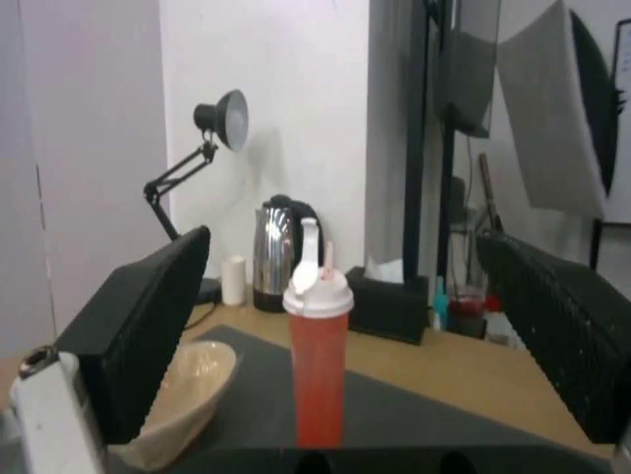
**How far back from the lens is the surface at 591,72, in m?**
Around 1.283 meters.

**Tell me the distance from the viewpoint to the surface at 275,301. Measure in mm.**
Around 864 millimeters.

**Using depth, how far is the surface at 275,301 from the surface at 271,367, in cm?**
Around 24.0 centimeters.

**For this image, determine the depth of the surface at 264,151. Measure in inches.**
Around 39.6 inches.

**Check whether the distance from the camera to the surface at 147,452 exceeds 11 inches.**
Yes.

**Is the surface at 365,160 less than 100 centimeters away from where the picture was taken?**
Yes.

